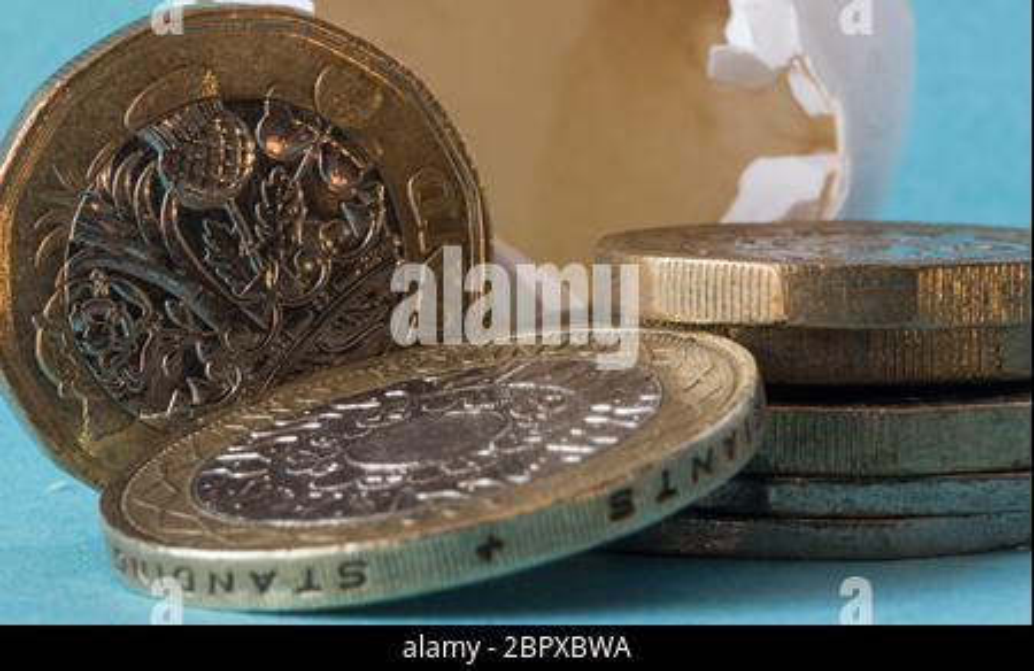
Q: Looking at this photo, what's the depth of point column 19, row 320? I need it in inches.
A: Looks like 5.1 in.
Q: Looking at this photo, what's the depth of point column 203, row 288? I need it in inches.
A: Looks like 5.3 in.
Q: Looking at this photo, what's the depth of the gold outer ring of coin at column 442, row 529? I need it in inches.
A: Looks like 4.3 in.
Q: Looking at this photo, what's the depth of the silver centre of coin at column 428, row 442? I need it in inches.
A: Looks like 4.7 in.
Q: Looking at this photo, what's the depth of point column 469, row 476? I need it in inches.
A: Looks like 4.5 in.
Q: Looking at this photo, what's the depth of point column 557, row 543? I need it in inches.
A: Looks like 4.3 in.
